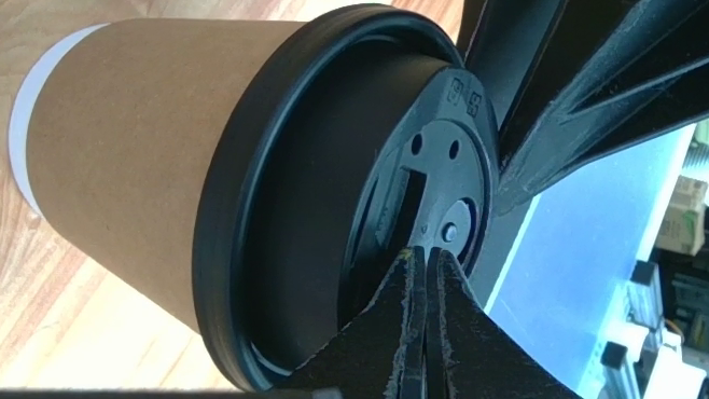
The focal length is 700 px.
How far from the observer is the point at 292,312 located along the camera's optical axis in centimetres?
12.6

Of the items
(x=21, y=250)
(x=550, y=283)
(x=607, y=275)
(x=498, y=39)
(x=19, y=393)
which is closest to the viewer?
(x=19, y=393)

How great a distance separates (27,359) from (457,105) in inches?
5.58

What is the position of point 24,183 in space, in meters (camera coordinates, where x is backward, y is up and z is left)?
(-0.186, 0.004, 0.083)

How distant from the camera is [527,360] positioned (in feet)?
0.282

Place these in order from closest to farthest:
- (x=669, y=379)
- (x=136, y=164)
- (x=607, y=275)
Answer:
(x=136, y=164) < (x=607, y=275) < (x=669, y=379)

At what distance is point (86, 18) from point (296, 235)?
106mm

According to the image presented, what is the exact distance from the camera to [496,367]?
8.4cm

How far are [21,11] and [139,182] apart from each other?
6.8 centimetres

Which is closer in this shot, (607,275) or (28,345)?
(28,345)

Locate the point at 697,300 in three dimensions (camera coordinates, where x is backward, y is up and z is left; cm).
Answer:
(-428.6, -64.7, -219.8)

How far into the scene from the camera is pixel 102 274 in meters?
0.217

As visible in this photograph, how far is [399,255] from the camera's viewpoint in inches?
5.31

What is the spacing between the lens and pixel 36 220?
0.638ft

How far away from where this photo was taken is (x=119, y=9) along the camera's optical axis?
7.75 inches

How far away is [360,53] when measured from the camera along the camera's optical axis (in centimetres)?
13.5

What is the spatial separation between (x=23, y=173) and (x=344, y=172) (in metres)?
0.101

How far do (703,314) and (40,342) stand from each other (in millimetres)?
4718

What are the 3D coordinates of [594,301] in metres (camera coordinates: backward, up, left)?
(-0.697, -0.104, -0.246)

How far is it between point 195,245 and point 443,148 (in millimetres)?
51

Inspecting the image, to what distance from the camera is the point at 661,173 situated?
2.715ft

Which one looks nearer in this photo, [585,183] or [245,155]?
[245,155]
